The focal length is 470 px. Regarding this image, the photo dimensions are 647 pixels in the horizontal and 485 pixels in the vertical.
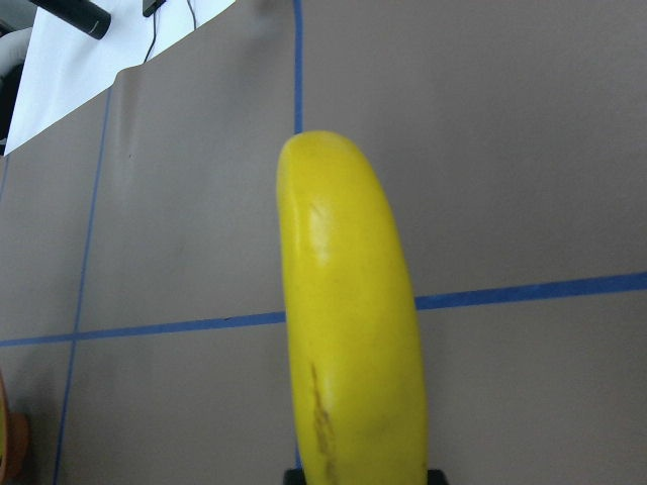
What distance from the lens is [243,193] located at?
1.608 ft

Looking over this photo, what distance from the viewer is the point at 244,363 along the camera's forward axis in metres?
0.434

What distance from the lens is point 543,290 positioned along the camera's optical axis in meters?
0.295

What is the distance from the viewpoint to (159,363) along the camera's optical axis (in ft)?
1.679

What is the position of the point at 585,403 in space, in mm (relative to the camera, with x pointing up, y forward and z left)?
(-94, 267, -151)

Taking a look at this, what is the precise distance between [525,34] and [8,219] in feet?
3.087

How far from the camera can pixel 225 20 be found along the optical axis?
1.917 feet

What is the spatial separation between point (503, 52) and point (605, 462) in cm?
28.0

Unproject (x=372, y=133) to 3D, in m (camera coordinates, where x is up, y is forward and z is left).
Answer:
(0.093, 0.406, -0.042)

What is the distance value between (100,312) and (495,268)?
507 mm

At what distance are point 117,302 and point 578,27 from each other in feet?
1.834

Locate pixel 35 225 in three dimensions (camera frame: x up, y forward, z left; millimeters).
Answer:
(26, 805, 498)

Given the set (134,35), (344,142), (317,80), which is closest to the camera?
(344,142)

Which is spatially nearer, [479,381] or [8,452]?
[479,381]

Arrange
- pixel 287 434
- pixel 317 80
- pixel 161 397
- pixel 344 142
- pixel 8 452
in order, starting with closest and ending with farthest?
pixel 344 142 → pixel 287 434 → pixel 317 80 → pixel 161 397 → pixel 8 452

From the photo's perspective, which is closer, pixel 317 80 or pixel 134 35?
pixel 317 80

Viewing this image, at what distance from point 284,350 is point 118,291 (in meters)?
0.295

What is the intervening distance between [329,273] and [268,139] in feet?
1.203

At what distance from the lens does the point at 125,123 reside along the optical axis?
0.684 metres

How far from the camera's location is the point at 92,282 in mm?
639

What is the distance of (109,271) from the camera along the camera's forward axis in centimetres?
61.8

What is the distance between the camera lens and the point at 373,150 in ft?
1.315

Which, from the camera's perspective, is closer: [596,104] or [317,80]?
[596,104]
